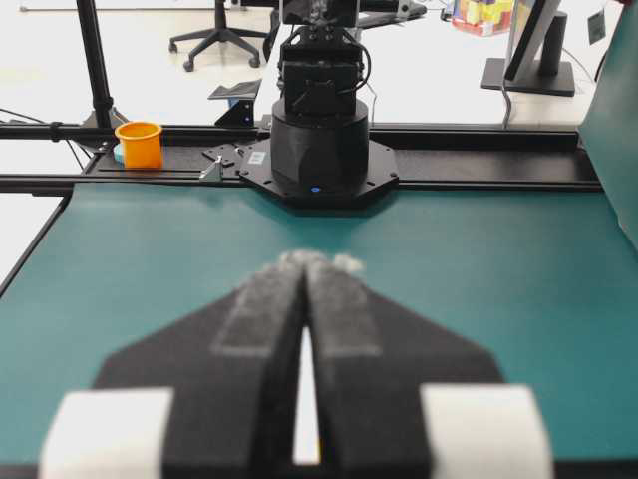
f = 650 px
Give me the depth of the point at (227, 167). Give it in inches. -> 34.3 inches
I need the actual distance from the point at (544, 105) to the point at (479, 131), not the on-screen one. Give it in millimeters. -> 254 millimeters
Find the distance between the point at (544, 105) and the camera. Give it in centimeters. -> 115.5 centimeters
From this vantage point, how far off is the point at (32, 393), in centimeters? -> 51.4 centimeters
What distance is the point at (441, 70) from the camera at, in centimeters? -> 133.1 centimeters
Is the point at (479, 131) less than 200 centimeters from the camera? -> yes
